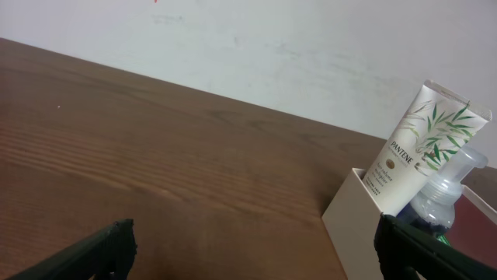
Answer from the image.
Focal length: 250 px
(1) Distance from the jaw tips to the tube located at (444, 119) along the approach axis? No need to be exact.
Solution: 0.14 metres
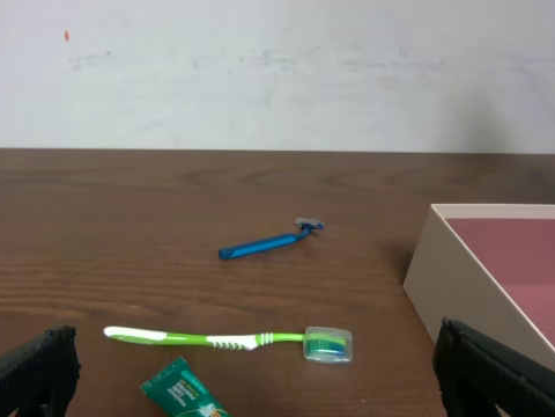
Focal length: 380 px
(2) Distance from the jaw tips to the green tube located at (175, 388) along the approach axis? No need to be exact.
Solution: 0.10 metres
